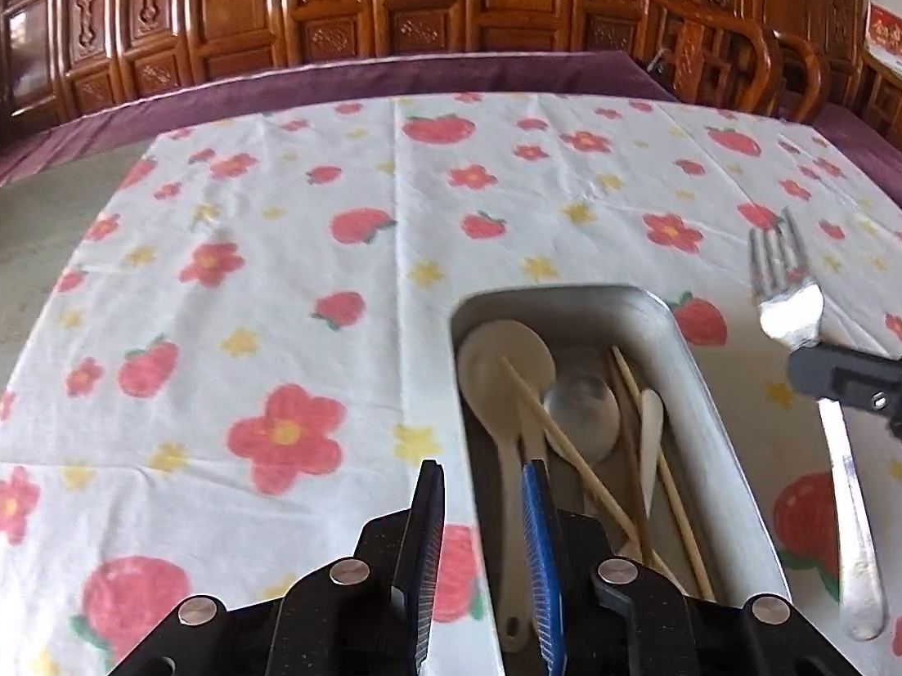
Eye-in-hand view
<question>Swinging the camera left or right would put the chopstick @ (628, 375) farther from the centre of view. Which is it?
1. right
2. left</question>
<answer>2</answer>
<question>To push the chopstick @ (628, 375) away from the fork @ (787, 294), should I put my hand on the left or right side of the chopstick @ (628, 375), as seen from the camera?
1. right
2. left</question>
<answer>1</answer>
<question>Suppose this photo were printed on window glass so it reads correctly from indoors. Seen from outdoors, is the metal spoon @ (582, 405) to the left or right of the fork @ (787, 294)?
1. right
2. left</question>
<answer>1</answer>
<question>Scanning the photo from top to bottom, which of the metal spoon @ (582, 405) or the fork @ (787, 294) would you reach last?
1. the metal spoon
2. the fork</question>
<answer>1</answer>
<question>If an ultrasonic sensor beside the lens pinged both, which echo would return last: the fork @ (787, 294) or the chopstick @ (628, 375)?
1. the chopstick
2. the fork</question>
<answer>1</answer>
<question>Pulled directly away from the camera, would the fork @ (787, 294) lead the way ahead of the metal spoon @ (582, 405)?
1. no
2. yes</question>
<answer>1</answer>
